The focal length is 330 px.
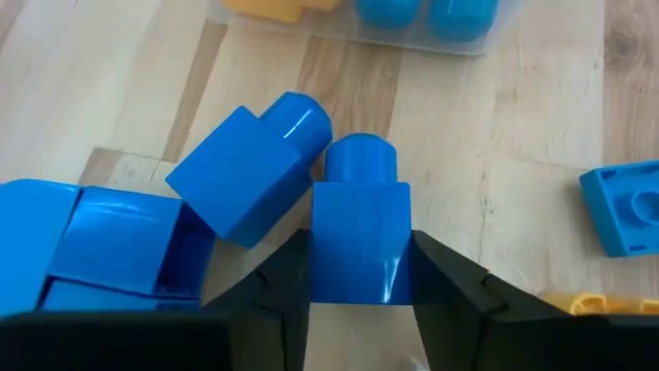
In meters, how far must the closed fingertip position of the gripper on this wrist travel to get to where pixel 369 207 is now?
0.014

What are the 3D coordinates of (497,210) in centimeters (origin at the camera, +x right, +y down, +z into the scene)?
(6.7, 0.9, 13.3)

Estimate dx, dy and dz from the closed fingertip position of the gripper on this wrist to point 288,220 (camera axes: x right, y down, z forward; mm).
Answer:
(-27, -5, 30)

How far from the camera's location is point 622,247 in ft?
0.376

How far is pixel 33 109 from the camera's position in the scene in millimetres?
166

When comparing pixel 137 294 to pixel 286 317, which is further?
pixel 137 294

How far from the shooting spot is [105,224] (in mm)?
111

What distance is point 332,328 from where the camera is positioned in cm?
12.6

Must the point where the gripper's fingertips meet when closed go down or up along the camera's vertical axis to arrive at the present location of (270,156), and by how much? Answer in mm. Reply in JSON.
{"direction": "up", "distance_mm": 29}

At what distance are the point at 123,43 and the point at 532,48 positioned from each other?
7.95 inches

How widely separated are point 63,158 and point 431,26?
179 mm

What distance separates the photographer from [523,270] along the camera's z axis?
12.6 cm

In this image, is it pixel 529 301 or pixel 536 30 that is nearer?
pixel 529 301

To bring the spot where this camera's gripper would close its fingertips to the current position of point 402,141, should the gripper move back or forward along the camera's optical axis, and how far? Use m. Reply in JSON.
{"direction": "forward", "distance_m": 0.035}

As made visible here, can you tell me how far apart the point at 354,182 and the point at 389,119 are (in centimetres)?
5.5

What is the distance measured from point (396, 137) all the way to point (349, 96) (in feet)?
0.096

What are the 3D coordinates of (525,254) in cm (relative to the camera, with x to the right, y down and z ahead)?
(7.5, 2.6, 12.7)

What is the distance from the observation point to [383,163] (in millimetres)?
111

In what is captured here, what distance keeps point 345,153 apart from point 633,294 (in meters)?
0.117

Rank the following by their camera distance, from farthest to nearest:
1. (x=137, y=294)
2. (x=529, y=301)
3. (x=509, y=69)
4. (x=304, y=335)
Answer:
1. (x=509, y=69)
2. (x=137, y=294)
3. (x=304, y=335)
4. (x=529, y=301)

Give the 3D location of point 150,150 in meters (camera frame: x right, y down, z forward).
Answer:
(-0.082, -0.017, 0.154)

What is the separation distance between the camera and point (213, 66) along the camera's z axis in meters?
0.164

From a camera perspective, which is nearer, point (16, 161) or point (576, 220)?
point (576, 220)

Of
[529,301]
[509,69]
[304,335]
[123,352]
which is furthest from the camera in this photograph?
[509,69]

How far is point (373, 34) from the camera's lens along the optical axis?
0.516 ft

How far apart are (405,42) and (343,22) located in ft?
0.107

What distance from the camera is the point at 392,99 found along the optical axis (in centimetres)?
15.0
